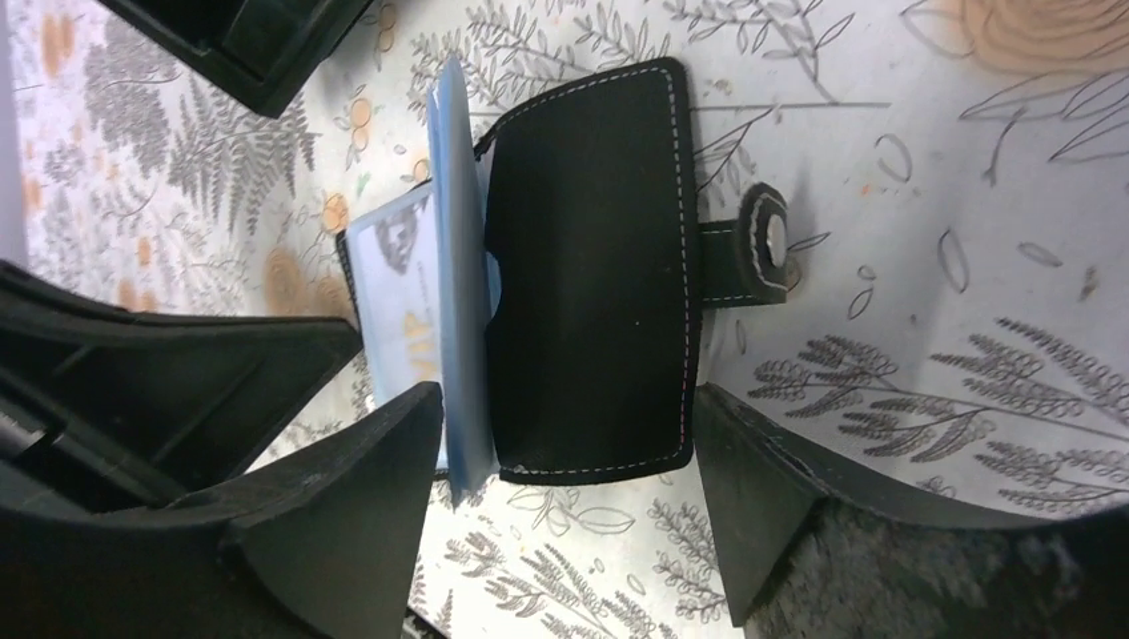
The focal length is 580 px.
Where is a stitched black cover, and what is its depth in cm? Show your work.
Pixel: (594, 329)
Edges: (584, 80), (599, 481)
Span in the image = √((599 − 584)² + (481 − 80)²) = 401 px
Real span ≈ 10.6 cm
Depth = focal length × real span ÷ span in the image = 580 × 10.6 ÷ 401 = 15.3 cm
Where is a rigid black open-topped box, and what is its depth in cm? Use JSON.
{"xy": [252, 43], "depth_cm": 19.0}
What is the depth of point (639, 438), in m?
0.149
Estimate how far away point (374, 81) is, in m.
0.216
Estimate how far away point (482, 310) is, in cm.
15.4
